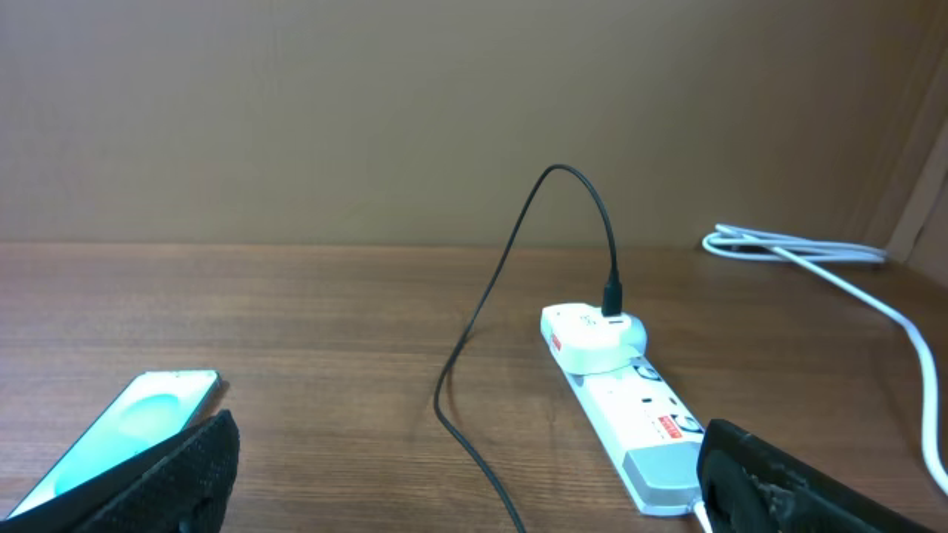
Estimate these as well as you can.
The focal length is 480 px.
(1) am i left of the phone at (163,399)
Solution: No.
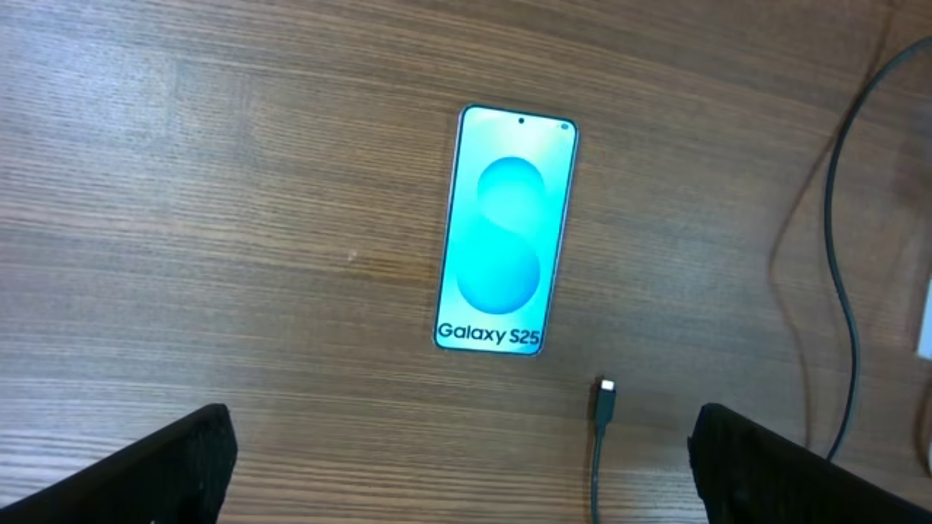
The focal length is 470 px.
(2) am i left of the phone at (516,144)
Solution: Yes.
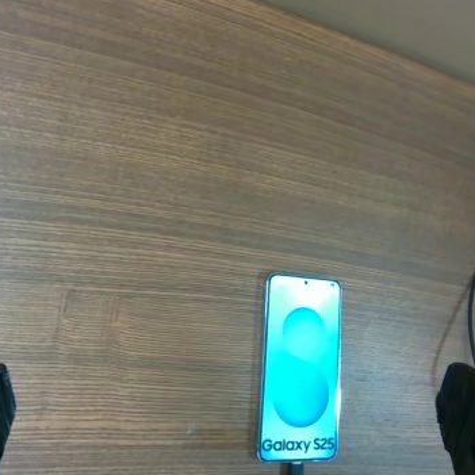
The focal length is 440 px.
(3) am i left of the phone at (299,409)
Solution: Yes.
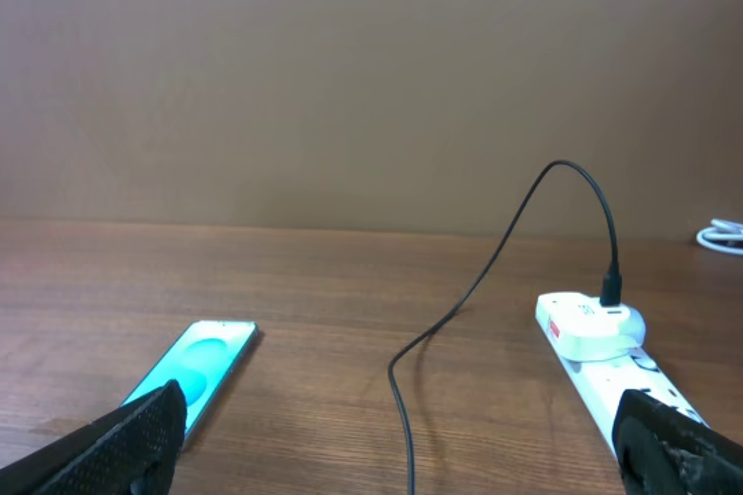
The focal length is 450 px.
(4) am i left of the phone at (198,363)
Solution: No.
